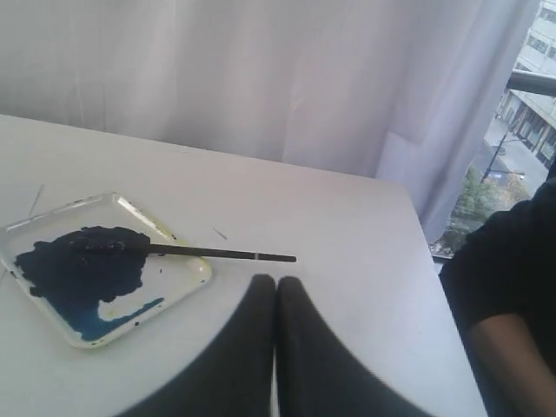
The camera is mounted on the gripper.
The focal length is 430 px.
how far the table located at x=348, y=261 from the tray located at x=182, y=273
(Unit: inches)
10.2 inches
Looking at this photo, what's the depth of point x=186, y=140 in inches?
37.5 inches
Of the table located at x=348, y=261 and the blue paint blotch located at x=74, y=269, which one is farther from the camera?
the table
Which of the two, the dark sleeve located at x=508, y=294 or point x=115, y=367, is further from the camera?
the dark sleeve located at x=508, y=294
